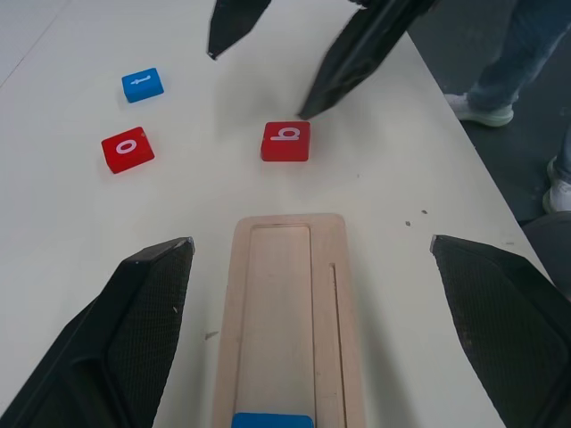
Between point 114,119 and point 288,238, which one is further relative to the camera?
point 114,119

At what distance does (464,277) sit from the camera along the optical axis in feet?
0.285

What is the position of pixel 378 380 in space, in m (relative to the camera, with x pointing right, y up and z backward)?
(0.041, -0.072, -0.151)

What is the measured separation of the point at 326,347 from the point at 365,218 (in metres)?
0.077

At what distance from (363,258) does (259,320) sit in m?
0.064

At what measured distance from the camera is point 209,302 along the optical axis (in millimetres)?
180

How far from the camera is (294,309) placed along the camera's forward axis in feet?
0.568

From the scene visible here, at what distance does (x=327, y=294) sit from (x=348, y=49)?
0.114 meters

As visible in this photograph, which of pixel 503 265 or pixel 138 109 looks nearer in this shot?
pixel 503 265

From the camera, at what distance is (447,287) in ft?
0.315

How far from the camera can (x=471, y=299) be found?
0.083m

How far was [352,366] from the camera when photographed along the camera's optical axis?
154 mm

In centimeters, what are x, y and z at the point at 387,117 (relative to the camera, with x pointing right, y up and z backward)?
(7.5, 7.2, -25.5)

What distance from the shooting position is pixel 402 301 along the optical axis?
0.560ft

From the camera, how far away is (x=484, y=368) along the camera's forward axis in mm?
78

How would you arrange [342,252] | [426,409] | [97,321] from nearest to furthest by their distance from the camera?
[97,321] → [426,409] → [342,252]

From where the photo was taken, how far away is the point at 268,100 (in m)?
0.279

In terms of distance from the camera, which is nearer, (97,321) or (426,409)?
(97,321)

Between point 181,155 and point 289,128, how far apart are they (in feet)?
0.262

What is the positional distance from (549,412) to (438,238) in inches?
1.88

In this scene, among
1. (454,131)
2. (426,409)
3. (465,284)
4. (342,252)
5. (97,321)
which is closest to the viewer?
(97,321)

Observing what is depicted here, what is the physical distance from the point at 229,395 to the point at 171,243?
0.090 metres

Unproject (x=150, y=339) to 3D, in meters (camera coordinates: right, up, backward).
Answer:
(-0.028, -0.026, -0.072)
